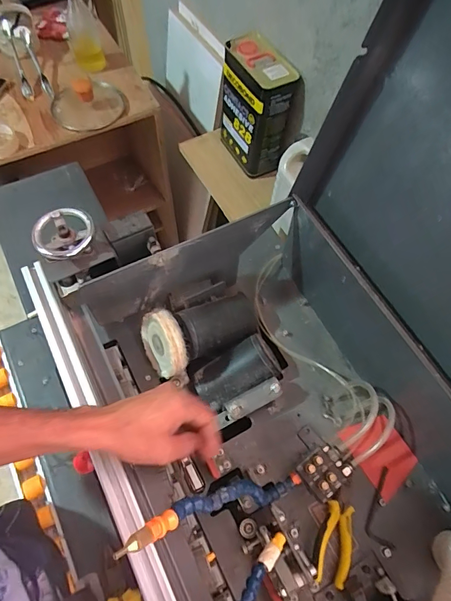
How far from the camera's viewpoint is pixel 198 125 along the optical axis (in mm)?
1208

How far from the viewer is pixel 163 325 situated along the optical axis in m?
0.55

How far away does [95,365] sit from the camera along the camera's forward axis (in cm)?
56.7

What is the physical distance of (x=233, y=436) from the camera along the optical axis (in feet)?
1.96

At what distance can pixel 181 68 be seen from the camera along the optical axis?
108.3 centimetres

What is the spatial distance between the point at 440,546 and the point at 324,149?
21.40 inches

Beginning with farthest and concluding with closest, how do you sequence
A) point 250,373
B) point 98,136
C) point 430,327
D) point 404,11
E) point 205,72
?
point 205,72, point 98,136, point 250,373, point 430,327, point 404,11

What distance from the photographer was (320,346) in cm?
65.8

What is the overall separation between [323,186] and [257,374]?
0.29 metres

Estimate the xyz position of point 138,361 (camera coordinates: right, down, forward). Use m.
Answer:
(-0.141, 0.098, 0.632)

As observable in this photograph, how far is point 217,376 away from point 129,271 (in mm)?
220

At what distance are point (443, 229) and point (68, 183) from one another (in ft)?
2.26

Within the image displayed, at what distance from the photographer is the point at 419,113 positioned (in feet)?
1.34

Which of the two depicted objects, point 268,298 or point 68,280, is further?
point 268,298

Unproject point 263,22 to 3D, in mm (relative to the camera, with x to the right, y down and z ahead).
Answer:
(78, -578, 812)

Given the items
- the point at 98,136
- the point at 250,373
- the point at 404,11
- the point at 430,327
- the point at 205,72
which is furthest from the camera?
the point at 205,72

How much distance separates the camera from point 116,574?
1.629ft

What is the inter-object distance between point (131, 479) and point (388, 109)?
52.2 centimetres

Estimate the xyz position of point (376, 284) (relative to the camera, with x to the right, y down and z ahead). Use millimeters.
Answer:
(204, -21, 529)

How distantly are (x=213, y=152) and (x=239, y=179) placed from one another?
4.07 inches

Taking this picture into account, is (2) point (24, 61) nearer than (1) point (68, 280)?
No

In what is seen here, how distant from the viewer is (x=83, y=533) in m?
0.54

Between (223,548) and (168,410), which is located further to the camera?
(223,548)
